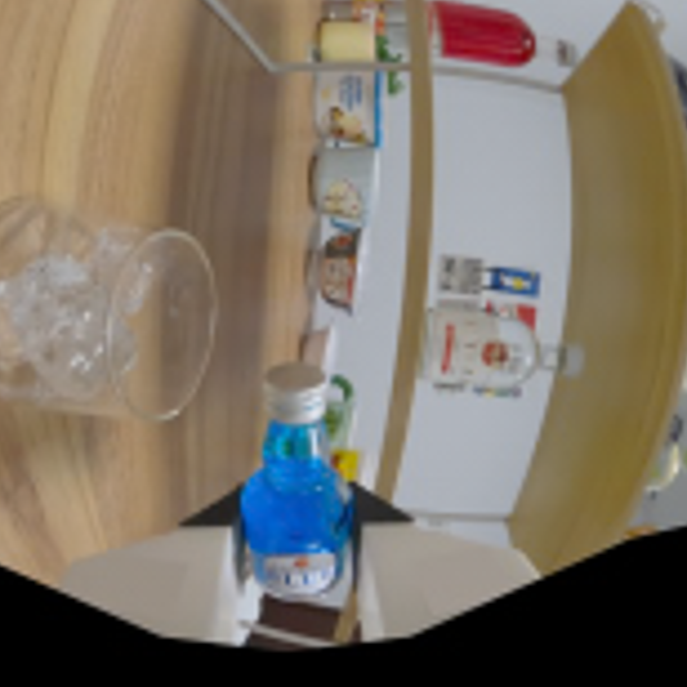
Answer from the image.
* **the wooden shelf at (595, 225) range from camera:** 271 mm
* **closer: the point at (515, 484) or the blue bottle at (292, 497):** the blue bottle at (292, 497)
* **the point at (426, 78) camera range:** 146 mm
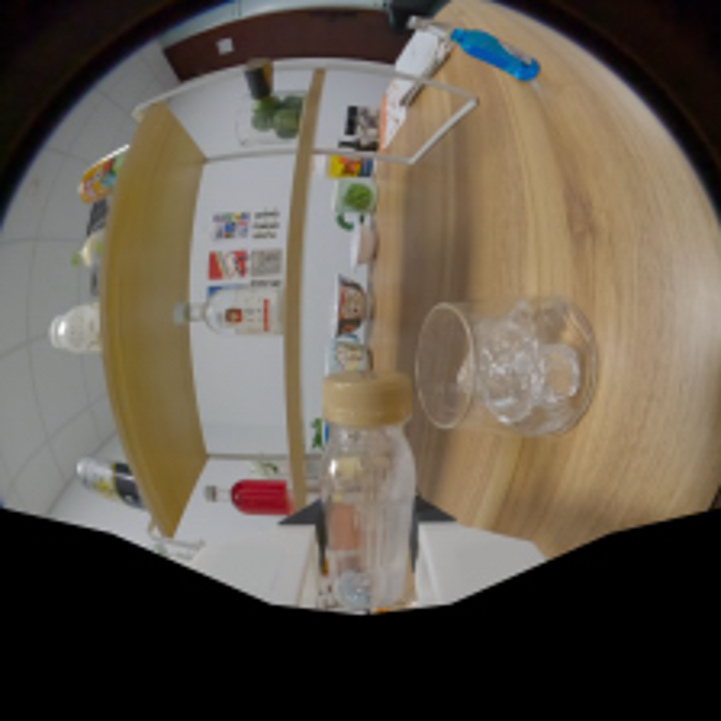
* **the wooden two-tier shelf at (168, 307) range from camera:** 280 mm
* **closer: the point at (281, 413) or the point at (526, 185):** the point at (526, 185)
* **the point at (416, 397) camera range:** 373 mm
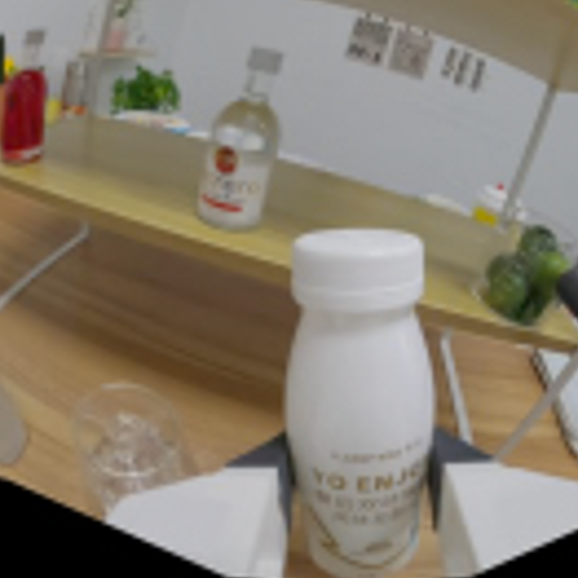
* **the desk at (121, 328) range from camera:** 346 mm
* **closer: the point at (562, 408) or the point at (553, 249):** the point at (553, 249)
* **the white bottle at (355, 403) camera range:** 95 mm
